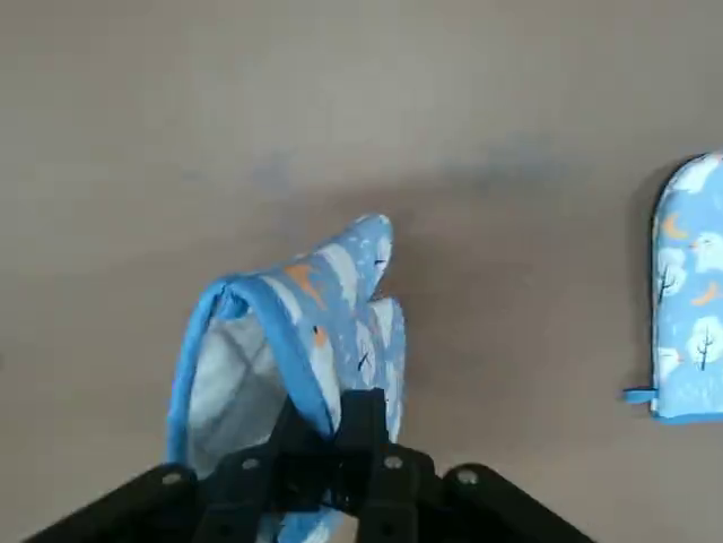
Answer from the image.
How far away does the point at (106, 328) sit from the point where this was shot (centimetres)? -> 43.7 cm
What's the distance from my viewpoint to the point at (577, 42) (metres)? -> 0.355 m
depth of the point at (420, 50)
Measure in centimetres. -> 35.9 cm
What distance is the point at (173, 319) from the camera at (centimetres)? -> 43.2 cm
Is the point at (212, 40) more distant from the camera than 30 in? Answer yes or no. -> No
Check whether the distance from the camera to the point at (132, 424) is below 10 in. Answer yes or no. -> No
